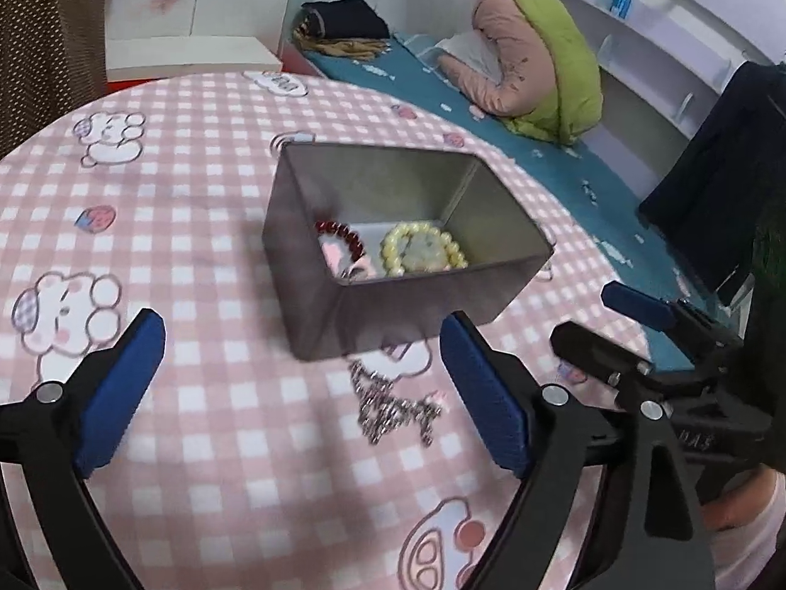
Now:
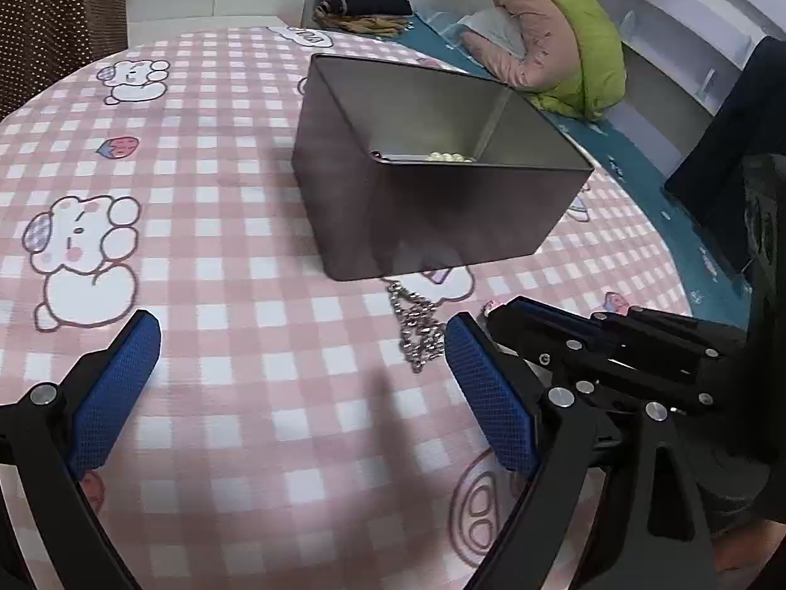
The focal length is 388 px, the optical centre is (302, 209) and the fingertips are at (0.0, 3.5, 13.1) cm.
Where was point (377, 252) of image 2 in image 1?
[342, 331]
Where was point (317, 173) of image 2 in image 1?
[286, 251]
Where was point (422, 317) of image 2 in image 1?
[380, 394]
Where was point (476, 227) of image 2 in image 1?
[436, 302]
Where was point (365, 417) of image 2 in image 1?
[327, 485]
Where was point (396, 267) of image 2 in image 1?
[359, 345]
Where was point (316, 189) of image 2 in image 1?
[284, 268]
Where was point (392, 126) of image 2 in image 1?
[359, 196]
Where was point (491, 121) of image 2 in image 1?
[460, 187]
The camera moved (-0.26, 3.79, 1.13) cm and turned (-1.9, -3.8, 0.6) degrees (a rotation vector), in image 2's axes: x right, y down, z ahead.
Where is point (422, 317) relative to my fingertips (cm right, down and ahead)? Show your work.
Same point in image 1: (380, 394)
Lens distortion: too large to triangulate
Depth ~ 16.5 cm
Right of the camera ~ 5.5 cm
Down from the camera ~ 4.9 cm
Offset = (right, down, depth) - fingertips = (5.5, 4.9, 16.5) - (0.0, 3.5, 13.1) = (5.5, 1.4, 3.4) cm
Between the fingers? no
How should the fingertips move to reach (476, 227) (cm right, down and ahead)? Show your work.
Same point in image 1: (436, 302)
Lens distortion: too large to triangulate
Depth ~ 16.9 cm
Right of the camera ~ 8.1 cm
Down from the camera ~ 0.9 cm
Offset = (right, down, depth) - fingertips = (8.1, 0.9, 16.9) - (0.0, 3.5, 13.1) = (8.1, -2.6, 3.8) cm
Between the fingers? no
